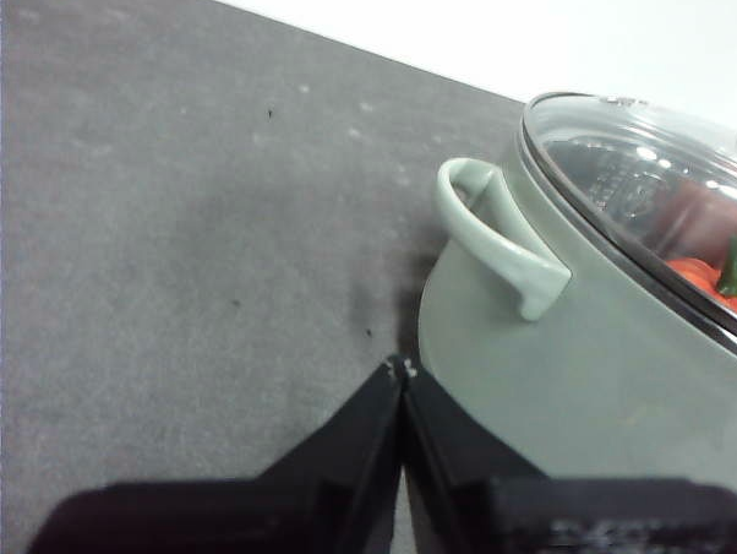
Query: Is the lid near x=637, y=174 within 2 inches of the gripper's line of approach? Yes or no?
Result: no
Query: How far forward along the approach axis does the orange pumpkin near x=735, y=294 sit relative to the gripper's fingertips? A rough figure will do.
Result: approx. 5 inches
Query: State the lateral offset of the orange pumpkin near x=735, y=294 with respect to the gripper tips. A rough figure will do.
Result: 6 inches to the right
